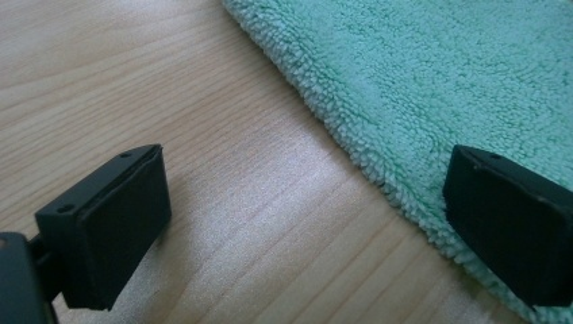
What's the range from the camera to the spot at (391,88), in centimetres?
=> 10.3
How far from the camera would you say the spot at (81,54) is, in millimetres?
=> 121
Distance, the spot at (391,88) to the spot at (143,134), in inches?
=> 3.6
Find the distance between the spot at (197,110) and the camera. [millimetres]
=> 112
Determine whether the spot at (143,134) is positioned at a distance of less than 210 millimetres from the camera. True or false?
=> true
